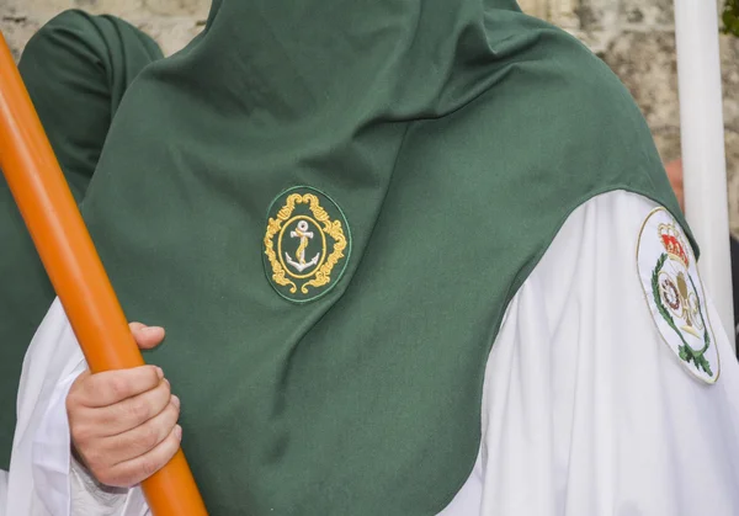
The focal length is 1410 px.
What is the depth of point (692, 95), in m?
1.35
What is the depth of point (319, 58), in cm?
106.6
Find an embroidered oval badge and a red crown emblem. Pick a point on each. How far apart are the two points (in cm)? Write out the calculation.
Embroidered oval badge: pixel (676, 294), depth: about 100.2 cm
Red crown emblem: pixel (673, 244), depth: about 102.1 cm
Offset across the image: about 3.6 cm
Depth offset = 102.1 - 100.2 = 1.9 cm
Total distance = sqrt(offset across the image^2 + depth offset^2) = sqrt(3.6^2 + 1.9^2) = 4.1 cm
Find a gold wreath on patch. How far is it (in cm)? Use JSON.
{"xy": [303, 244], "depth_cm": 104.6}
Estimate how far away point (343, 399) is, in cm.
101.6
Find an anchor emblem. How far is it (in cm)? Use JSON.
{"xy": [302, 246], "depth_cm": 104.6}
